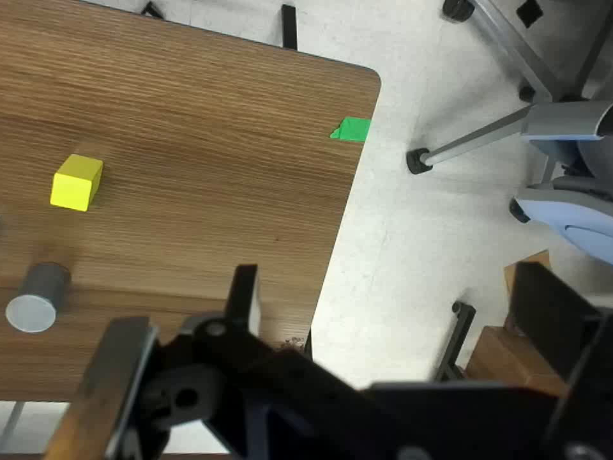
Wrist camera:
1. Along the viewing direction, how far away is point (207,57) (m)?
The camera is 0.425 m from point (207,57).
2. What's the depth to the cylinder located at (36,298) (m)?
Somewhere near 0.428 m.
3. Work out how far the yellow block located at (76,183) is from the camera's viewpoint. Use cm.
It's 38.6 cm away.
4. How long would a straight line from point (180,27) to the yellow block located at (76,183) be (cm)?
Approximately 16.2 cm.
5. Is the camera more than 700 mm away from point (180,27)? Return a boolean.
false
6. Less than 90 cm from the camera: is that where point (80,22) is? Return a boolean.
true
